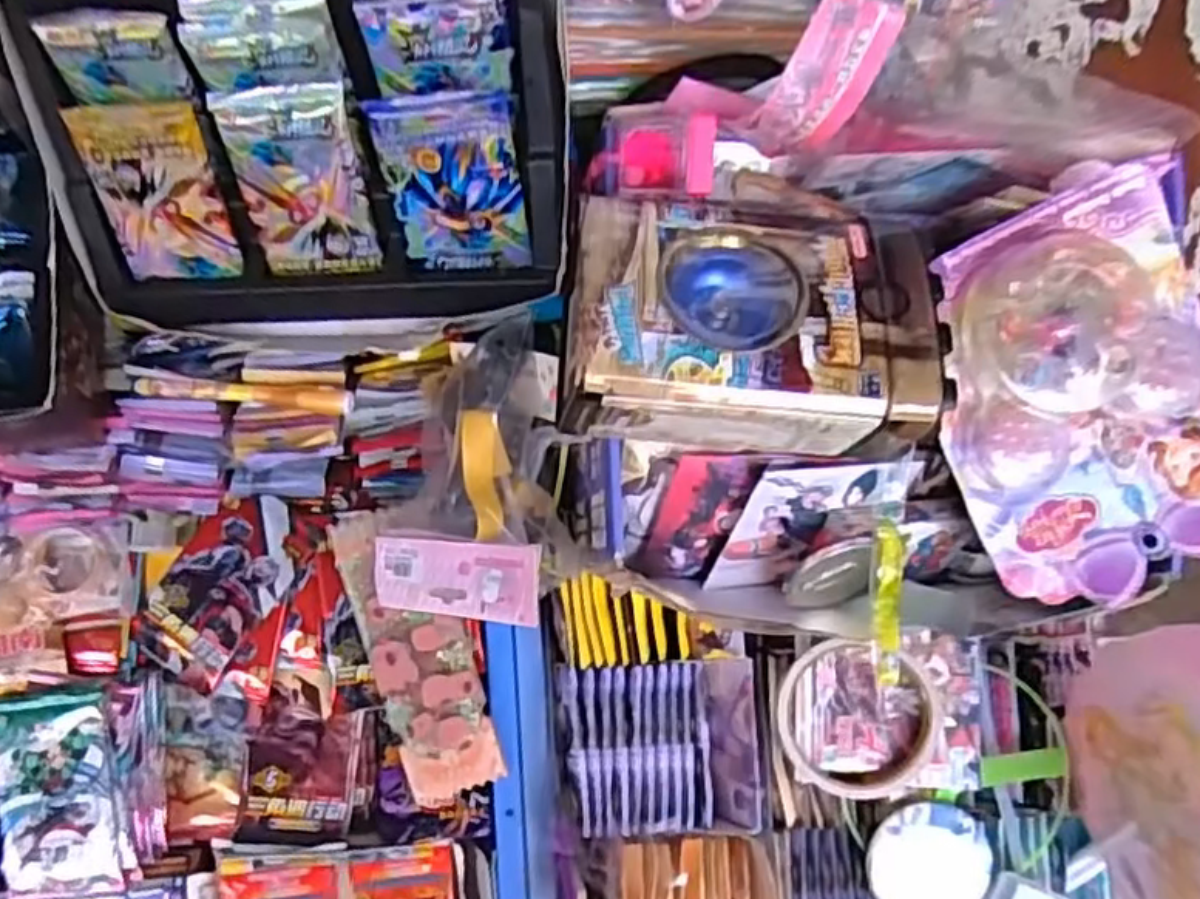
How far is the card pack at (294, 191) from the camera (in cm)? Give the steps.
Opposite edges: (274, 85), (315, 276)
Physical size ≈ 10.0 cm
Apparent size = √((315 − 274)² + (276 − 85)²) = 195 px
Focal length ≈ 940 px
Distance from the camera = focal length × physical size ÷ apparent size = 940 × 10.0 ÷ 195 = 48.2 cm
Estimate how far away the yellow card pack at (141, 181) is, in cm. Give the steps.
Opposite edges: (126, 104), (181, 280)
Physical size ≈ 9.7 cm
Apparent size = √((181 − 126)² + (280 − 104)²) = 184 px
Distance from the camera = focal length × physical size ÷ apparent size = 940 × 9.7 ÷ 184 = 49.6 cm
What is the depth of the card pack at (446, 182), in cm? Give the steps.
Opposite edges: (437, 92), (462, 272)
Physical size ≈ 9.1 cm
Apparent size = √((462 − 437)² + (272 − 92)²) = 182 px
Distance from the camera = focal length × physical size ÷ apparent size = 940 × 9.1 ÷ 182 = 47.0 cm
